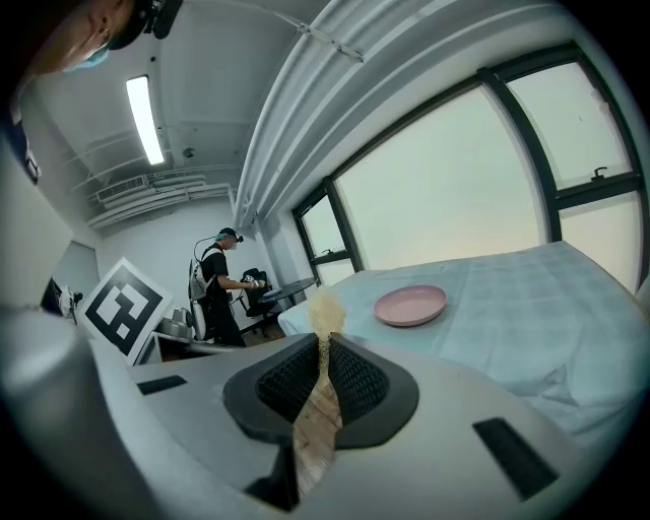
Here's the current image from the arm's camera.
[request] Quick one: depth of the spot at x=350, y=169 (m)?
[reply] 1.433 meters.
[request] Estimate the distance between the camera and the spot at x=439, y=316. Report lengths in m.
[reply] 0.372 meters.
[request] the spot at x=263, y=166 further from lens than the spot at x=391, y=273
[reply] Yep.
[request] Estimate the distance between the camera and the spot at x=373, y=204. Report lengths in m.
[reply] 1.378 meters.
